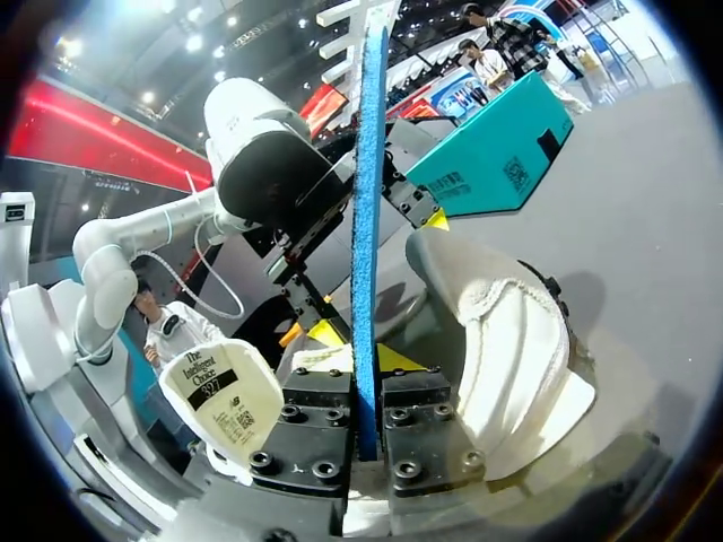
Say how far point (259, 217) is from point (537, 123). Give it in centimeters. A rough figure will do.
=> 43 centimeters
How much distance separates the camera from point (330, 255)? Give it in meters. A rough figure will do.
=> 2.56 meters
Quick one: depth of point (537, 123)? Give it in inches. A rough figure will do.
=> 11 inches
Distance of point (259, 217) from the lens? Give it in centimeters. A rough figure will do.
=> 16 centimeters
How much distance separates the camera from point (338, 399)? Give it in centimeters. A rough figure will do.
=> 7 centimeters
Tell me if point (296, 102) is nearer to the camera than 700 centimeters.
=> yes
